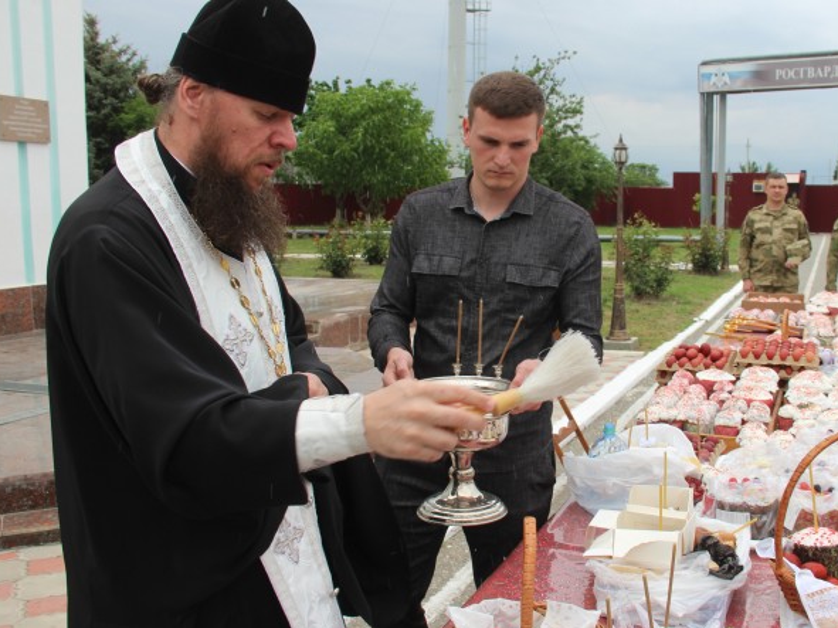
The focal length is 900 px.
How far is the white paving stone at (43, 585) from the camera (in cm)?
425.8
